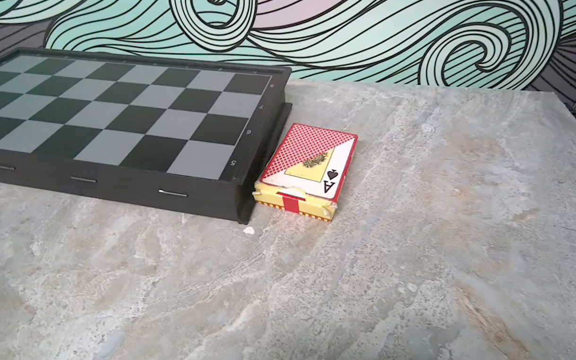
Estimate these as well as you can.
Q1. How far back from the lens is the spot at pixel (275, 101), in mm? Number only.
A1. 306

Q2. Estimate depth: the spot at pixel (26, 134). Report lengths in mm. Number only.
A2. 265

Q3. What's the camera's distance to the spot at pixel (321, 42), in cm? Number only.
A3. 42.2

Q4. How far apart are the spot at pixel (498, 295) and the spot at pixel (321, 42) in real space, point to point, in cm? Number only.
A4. 33.3

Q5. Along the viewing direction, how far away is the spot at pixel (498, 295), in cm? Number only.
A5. 19.7

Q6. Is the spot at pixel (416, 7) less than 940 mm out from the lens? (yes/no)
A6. Yes

